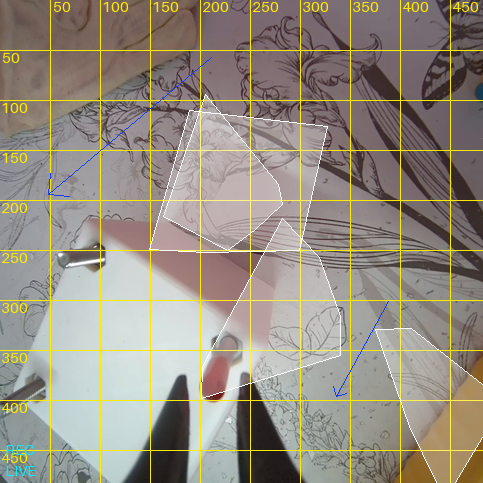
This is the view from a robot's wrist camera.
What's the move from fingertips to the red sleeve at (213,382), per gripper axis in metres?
right by 0.000 / up by 0.004 / forward by 0.000
